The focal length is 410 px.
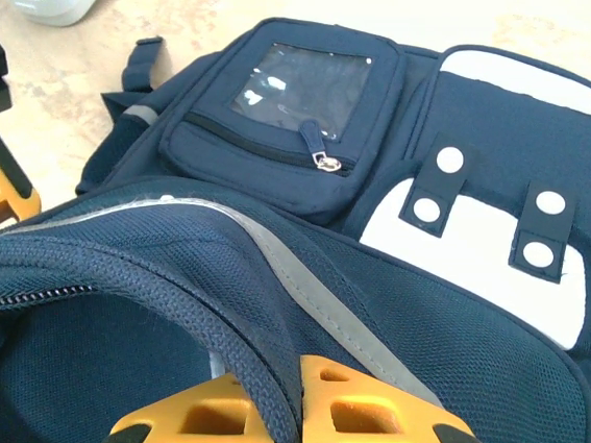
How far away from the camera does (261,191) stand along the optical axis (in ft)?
0.748

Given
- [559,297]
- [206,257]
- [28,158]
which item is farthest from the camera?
[28,158]

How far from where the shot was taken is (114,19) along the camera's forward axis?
45.9cm

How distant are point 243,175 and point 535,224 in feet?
0.529

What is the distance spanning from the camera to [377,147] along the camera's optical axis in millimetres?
243

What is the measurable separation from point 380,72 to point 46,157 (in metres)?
0.295

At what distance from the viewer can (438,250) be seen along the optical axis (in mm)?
209

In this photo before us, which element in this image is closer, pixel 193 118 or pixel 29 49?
pixel 193 118

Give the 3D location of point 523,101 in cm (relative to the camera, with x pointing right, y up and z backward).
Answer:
(14.7, 7.7, -26.3)

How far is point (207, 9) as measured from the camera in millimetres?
456

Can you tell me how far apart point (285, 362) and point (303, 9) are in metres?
0.452

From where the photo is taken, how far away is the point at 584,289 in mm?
202

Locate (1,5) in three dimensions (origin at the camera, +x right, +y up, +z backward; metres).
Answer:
(-0.353, 0.259, -0.489)

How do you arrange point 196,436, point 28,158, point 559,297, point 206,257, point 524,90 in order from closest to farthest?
point 196,436
point 206,257
point 559,297
point 524,90
point 28,158

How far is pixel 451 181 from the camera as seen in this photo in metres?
0.226

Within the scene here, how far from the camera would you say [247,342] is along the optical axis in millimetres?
62

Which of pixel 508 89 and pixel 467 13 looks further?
pixel 467 13

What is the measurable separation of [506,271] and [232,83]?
8.04 inches

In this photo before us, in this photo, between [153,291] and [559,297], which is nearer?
[153,291]

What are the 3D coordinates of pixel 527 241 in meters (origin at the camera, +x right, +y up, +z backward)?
(0.122, -0.010, -0.212)

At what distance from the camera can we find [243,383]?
6.0 centimetres

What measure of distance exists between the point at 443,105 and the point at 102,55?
0.355 metres

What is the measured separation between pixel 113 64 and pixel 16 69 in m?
0.106
